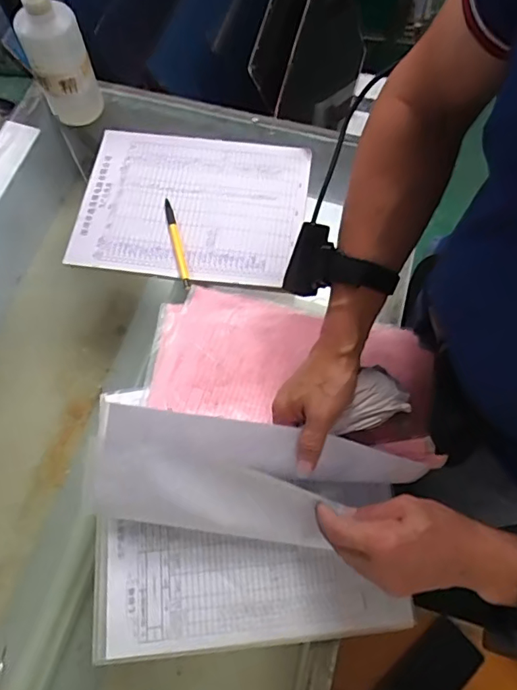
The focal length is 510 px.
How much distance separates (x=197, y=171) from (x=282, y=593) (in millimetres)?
524

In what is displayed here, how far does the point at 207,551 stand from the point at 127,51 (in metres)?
0.944

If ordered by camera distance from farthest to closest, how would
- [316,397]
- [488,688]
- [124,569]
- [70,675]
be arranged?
[488,688]
[70,675]
[124,569]
[316,397]

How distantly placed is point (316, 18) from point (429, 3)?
62.7 centimetres

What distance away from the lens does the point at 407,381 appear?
23.18 inches

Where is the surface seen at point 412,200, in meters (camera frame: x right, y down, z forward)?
(0.132, -0.124, 0.437)

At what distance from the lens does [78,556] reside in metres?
0.687

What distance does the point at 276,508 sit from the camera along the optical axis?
0.494m

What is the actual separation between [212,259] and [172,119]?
0.782 ft

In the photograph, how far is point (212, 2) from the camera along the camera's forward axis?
0.941 metres

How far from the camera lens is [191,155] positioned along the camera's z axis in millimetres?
698

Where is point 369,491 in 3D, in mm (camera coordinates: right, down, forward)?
(116, 152, 533)

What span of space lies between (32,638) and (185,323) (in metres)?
0.442

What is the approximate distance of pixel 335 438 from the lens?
48.8cm

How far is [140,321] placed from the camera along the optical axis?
83.4cm

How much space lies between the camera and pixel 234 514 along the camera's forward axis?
0.487 m

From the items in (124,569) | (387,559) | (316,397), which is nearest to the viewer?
(387,559)

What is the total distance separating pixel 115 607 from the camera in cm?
50.5

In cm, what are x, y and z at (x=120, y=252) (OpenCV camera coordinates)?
(-17.3, -11.6, 64.8)

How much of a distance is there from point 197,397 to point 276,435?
0.136 meters

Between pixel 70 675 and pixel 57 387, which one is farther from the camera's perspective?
pixel 57 387

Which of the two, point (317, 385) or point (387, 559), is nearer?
point (387, 559)
